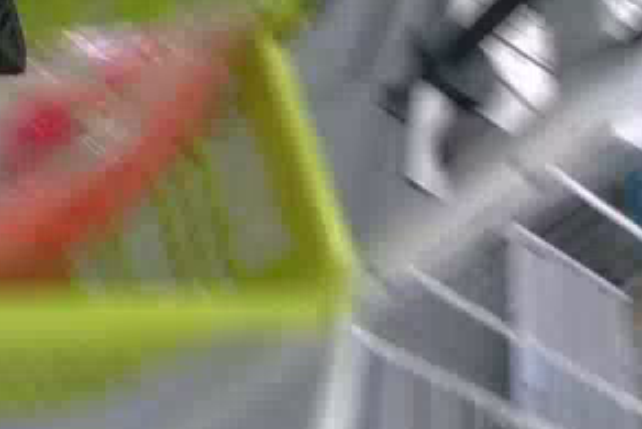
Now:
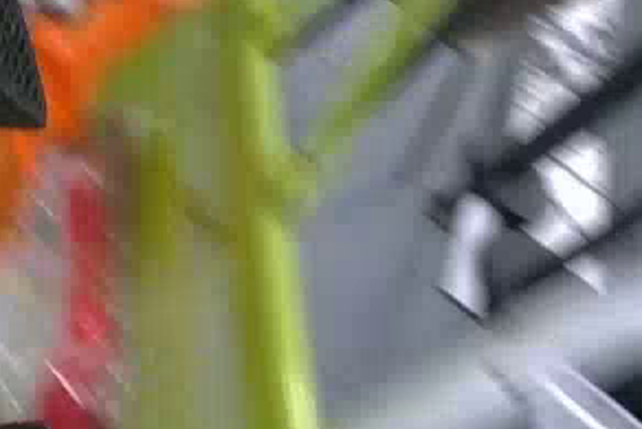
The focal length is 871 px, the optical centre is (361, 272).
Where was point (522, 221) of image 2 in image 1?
[474, 103]
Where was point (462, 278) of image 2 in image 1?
[425, 164]
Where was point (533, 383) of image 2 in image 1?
[549, 172]
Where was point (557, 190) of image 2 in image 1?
[505, 69]
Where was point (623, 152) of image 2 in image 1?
[563, 25]
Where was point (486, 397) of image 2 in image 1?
[512, 191]
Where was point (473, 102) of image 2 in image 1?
out of view
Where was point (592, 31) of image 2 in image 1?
out of view
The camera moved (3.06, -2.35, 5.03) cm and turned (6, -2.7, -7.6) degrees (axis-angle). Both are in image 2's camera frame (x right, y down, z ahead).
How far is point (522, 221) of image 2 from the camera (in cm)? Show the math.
Same point in image 1: (474, 103)
Lens distortion: small
Without the rotation = (474, 103) rotated by (-6, 2.7, 7.6) degrees = (529, 214)
Parallax in x = 529 - 522 = 7 px, too small to triangulate
Estimated depth ~ 232.6 cm
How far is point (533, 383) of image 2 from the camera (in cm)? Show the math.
Same point in image 1: (549, 172)
Lens distortion: small
Without the rotation = (549, 172) rotated by (-6, 2.7, 7.6) degrees = (597, 291)
Parallax in y = 291 - 383 = -92 px
Pixels from centre = 291 - 272 = 19 px
Depth = (focal length * move down - pixels from centre * move ahead) / parallax = (871 * (-2.35) - 19 * 5.03) / (-92) = (-2046.85 - 95.57) / (-92) = -2142.42 / (-92) = 23.3 cm
